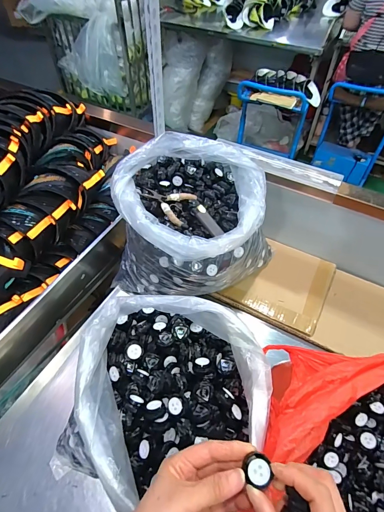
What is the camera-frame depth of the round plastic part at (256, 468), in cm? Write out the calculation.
Edge pixels: (257, 452), (258, 489)
Real span across the line of sight ≈ 3.4 cm
Span in pixels = √((258 - 257)² + (489 - 452)²) = 37 px
Focal length ≈ 310 px
Distance = focal length × real span / span in pixels = 310 × 3.4 / 37 = 28.5 cm
